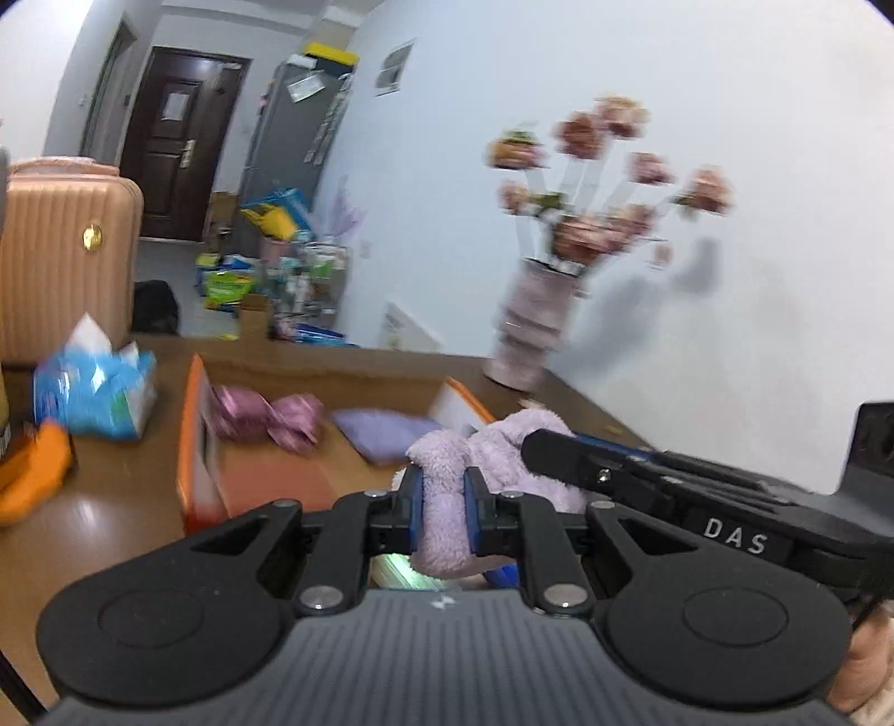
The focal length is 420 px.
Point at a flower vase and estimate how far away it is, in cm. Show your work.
Location: (538, 306)
Edges: (508, 387), (553, 268)
Size in pixels = √((553 - 508)² + (387 - 268)²) = 127 px
Real size ≈ 23.6 cm
Depth = focal length · real size / size in pixels = 420 · 23.6 / 127 = 78.0 cm
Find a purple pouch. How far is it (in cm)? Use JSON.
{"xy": [380, 434], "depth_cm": 44.2}
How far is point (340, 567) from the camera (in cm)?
6.7
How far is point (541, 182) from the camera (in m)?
1.02
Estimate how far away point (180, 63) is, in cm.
270.6
